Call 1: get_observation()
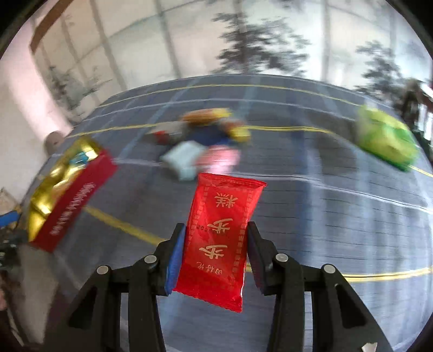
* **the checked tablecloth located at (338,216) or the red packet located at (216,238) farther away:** checked tablecloth
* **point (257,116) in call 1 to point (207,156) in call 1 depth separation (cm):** 7.9
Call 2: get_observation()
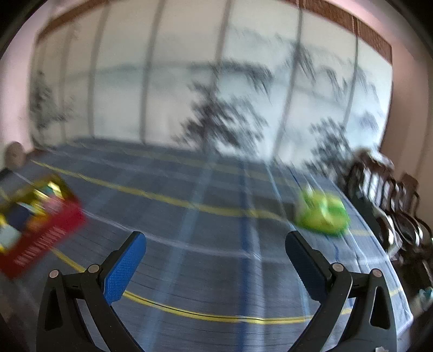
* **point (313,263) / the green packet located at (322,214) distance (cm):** 28.5
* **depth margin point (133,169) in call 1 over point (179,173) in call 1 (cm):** 4.1
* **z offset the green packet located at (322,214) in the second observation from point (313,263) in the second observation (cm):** 22.5
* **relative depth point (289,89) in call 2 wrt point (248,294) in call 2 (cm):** 71.5
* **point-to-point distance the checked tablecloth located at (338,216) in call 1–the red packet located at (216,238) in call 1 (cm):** 14.7
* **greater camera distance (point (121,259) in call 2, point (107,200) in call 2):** point (107,200) in call 2
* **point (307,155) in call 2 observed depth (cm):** 109.2
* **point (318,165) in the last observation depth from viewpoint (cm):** 110.5
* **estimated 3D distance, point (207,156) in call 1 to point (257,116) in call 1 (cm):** 15.4
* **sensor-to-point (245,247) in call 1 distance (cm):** 10.2
